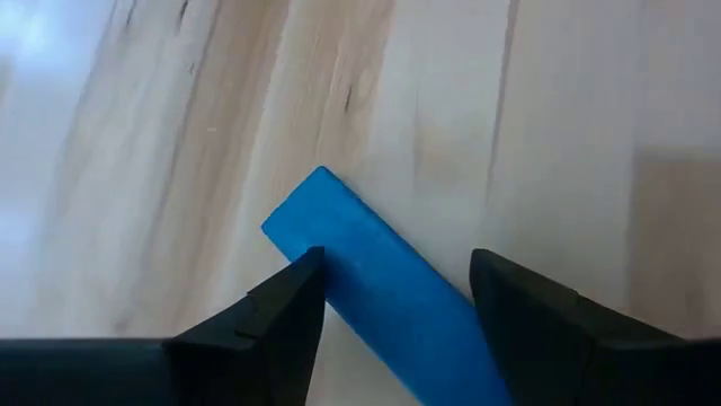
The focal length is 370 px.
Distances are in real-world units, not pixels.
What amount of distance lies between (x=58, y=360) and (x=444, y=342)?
0.264 ft

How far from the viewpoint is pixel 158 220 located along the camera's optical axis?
4.70 inches

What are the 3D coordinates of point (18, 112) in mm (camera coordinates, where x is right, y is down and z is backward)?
(-129, -35, -135)

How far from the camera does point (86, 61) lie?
133 mm

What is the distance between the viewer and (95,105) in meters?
0.130

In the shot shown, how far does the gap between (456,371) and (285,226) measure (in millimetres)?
61

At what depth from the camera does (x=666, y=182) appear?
0.097m

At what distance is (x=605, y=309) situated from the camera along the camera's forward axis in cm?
6.9

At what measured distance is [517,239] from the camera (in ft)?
0.331

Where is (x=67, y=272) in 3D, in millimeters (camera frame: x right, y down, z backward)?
(-101, 22, -122)

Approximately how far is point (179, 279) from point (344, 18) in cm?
9.9

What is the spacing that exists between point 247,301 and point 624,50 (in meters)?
0.121

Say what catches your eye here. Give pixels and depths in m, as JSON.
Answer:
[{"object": "blue block", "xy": [372, 287], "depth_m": 0.099}]

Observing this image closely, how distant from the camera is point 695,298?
3.63 inches

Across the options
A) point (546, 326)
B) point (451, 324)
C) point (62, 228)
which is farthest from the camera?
point (62, 228)

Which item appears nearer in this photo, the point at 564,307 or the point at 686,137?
the point at 564,307

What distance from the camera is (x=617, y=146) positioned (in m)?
0.100

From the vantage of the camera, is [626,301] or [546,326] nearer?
[546,326]
